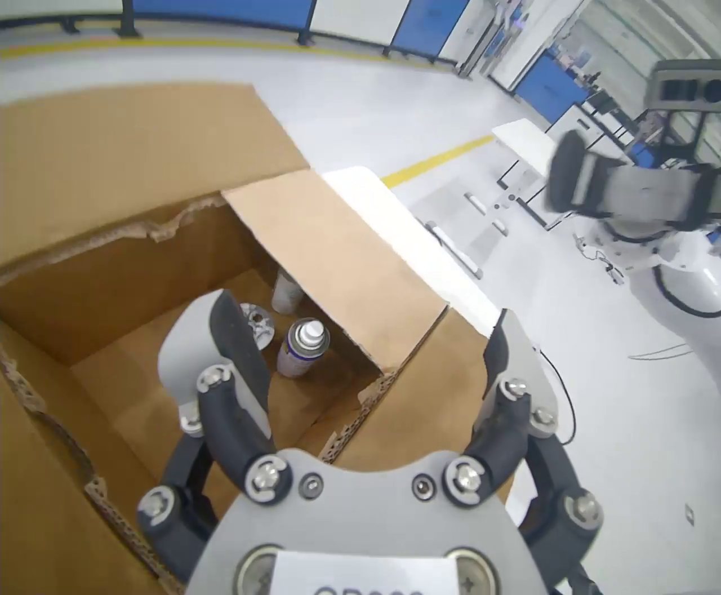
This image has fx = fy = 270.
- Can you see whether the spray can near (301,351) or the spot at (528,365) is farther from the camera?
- The spray can near (301,351) is more distant.
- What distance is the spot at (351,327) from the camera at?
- 9.7 in or so.
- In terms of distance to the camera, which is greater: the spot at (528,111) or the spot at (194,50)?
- I'd go with the spot at (528,111).
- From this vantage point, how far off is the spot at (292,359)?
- Around 11.3 in.
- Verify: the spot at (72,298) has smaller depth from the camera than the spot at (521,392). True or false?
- False
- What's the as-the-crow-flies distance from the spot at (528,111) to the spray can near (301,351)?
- My estimate is 232.6 in.
